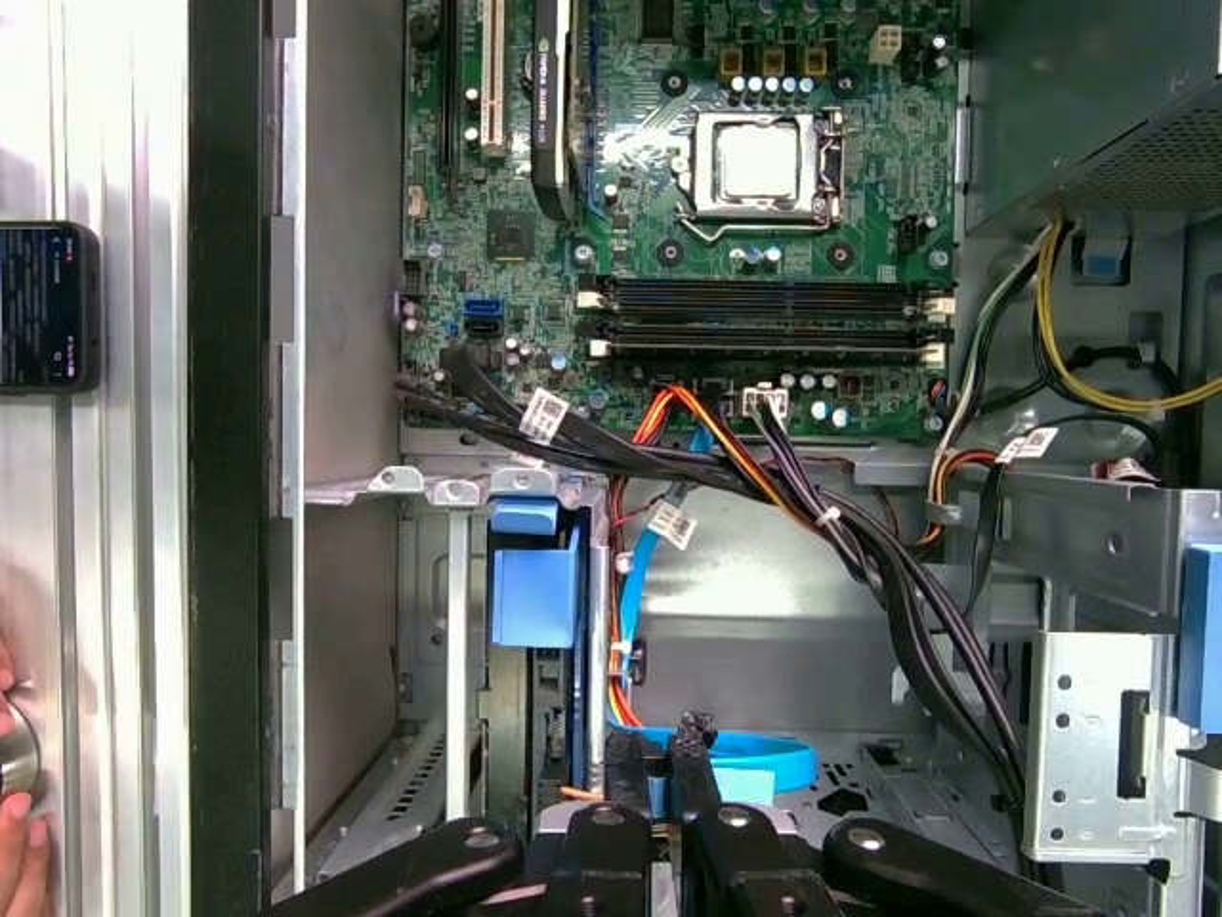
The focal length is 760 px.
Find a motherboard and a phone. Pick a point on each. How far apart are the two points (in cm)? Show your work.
Motherboard: at (694, 191), depth ≈ 33.2 cm
Phone: at (48, 258), depth ≈ 34.9 cm
Offset in the image plane ≈ 30.1 cm
Depth offset = 34.9 − 33.2 = 1.7 cm
Distance = √(offset in the image plane² + depth offset²) = √(30.1² + 1.7²) = 30.1 cm
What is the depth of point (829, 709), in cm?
36.0
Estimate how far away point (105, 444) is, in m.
0.367
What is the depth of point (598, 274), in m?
0.336
